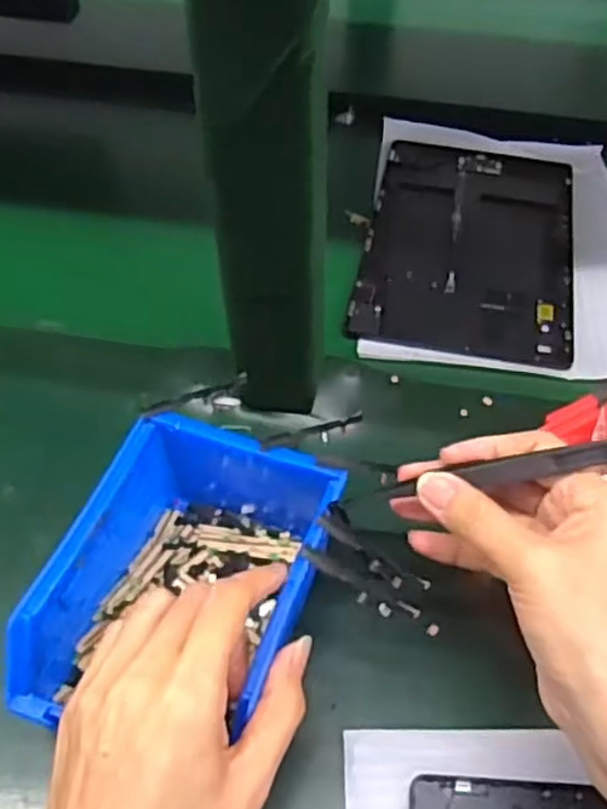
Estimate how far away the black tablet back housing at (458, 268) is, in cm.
58.1
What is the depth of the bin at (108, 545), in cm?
34.9
